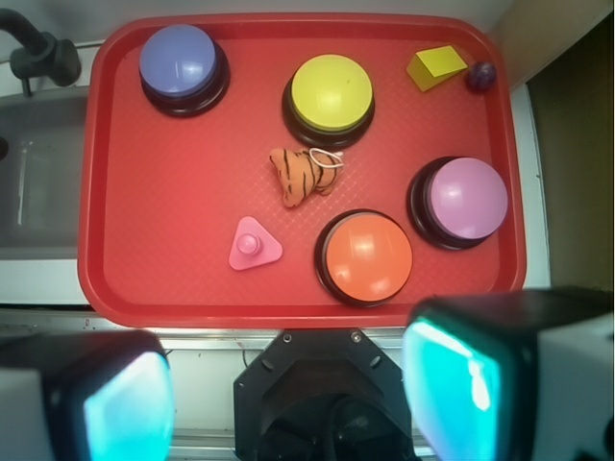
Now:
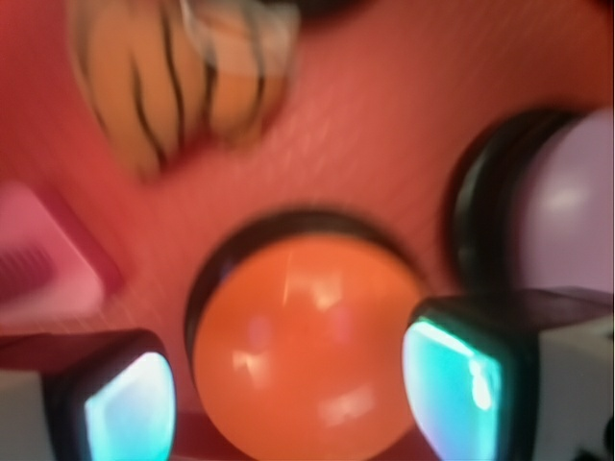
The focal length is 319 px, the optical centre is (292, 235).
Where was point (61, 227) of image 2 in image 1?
[266, 228]
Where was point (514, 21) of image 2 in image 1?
[424, 126]
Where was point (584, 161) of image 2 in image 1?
[448, 178]
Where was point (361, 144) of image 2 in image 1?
[370, 185]
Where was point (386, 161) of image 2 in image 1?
[380, 190]
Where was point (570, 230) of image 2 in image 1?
[447, 201]
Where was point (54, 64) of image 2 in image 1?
[250, 170]
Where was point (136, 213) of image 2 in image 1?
[289, 222]
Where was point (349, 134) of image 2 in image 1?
[364, 182]
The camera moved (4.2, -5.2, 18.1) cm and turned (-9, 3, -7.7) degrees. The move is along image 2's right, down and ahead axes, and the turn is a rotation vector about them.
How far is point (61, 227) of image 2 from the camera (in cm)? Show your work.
Same point in image 1: (266, 228)
Lens distortion: too large to triangulate
Depth ≈ 10.1 cm
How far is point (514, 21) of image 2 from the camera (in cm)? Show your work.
Same point in image 1: (424, 126)
Lens distortion: too large to triangulate
Depth ≈ 11.4 cm
